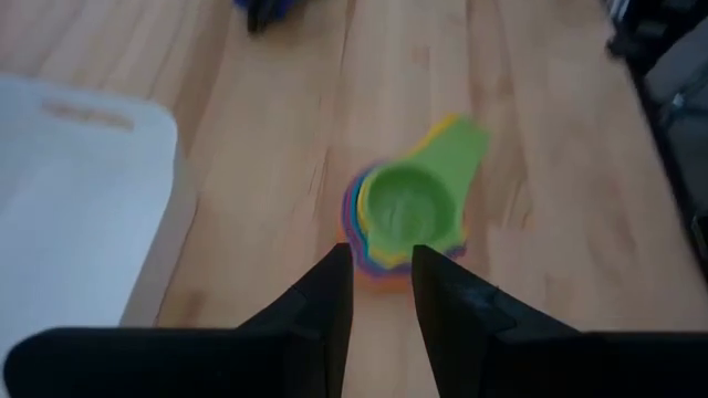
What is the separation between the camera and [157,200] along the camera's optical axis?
27.1 centimetres

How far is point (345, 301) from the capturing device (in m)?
0.078

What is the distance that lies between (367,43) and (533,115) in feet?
0.638

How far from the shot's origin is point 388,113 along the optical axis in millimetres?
350

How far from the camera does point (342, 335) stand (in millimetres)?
78

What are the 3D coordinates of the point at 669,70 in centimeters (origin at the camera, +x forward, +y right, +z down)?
(184.2, 162.9, -68.8)

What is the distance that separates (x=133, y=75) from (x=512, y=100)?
1.238 ft

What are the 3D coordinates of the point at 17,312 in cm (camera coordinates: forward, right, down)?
(22.5, -21.5, 7.0)

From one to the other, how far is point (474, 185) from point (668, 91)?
210.9 cm

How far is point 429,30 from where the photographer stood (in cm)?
41.6

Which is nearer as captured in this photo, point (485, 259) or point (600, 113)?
point (485, 259)

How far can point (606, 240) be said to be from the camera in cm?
32.4

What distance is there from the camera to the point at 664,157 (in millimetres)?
376

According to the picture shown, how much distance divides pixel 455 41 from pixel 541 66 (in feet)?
0.349

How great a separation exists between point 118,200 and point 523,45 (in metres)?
0.455

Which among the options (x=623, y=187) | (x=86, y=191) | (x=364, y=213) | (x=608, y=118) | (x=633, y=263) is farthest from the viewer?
(x=608, y=118)

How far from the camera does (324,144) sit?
322 millimetres

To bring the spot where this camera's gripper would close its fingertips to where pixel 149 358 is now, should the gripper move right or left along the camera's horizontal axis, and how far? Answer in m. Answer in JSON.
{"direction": "left", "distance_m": 0.031}

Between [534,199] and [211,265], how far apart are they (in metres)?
0.285

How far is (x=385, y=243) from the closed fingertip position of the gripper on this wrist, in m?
0.107

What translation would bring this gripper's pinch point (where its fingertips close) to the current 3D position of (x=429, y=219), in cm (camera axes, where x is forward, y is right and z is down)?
(12.9, 3.9, -0.8)

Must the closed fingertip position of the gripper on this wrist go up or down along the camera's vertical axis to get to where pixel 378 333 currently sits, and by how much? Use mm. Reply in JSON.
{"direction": "down", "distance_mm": 75}

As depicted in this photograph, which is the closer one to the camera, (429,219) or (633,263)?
(429,219)

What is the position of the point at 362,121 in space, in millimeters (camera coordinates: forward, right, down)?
(340, 6, -77)

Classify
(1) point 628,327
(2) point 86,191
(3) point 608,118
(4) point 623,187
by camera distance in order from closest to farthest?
(2) point 86,191
(1) point 628,327
(4) point 623,187
(3) point 608,118

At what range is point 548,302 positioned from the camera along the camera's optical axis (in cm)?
28.8

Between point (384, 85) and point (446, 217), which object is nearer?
point (446, 217)
